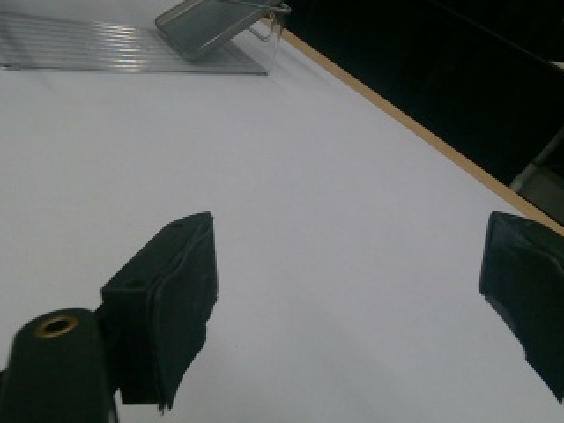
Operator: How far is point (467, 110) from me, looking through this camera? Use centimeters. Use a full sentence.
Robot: Point (467, 110) sits 153.3 centimeters from the camera.
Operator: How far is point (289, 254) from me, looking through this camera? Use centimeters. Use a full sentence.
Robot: Point (289, 254) sits 23.3 centimeters from the camera.
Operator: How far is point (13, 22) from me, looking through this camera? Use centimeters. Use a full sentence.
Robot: Point (13, 22) sits 33.1 centimeters from the camera.
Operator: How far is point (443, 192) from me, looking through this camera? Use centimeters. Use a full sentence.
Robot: Point (443, 192) sits 35.8 centimeters from the camera.
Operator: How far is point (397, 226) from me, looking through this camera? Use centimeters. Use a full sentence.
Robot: Point (397, 226) sits 29.1 centimeters from the camera.
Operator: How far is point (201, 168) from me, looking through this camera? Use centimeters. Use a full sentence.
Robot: Point (201, 168) sits 27.1 centimeters from the camera.
